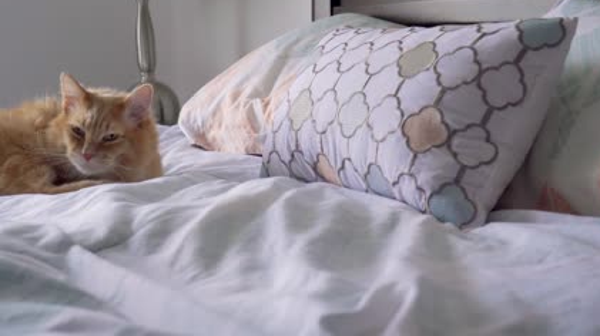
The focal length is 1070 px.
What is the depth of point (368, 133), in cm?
156.7
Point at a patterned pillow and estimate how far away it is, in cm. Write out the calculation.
Location: (421, 113)
Edge pixels: (264, 147), (557, 76)
Apparent size = sqrt((557 - 264)^2 + (147 - 76)^2) = 301 px
Real size: about 43.0 cm
Distance from the camera = focal length * real size / apparent size = 1070 * 43.0 / 301 = 152.9 cm
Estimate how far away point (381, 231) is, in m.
1.367
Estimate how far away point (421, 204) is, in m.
1.490
